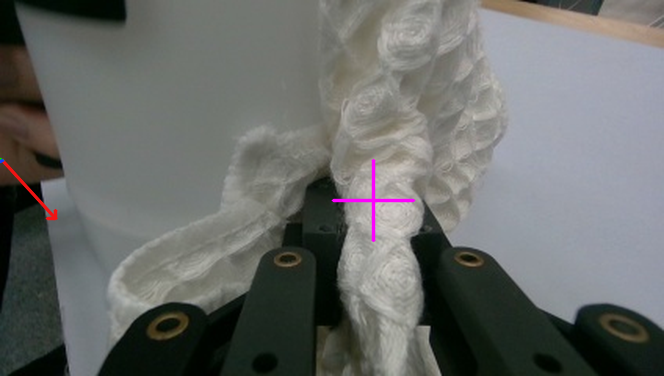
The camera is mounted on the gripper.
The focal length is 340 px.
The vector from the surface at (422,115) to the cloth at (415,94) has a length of 0.006 m.
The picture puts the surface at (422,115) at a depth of 0.089 m.
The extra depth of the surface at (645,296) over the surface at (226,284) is 0.064 m.
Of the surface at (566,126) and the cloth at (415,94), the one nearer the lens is the cloth at (415,94).
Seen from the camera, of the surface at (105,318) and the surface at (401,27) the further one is the surface at (105,318).
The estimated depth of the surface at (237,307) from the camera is 0.069 m.
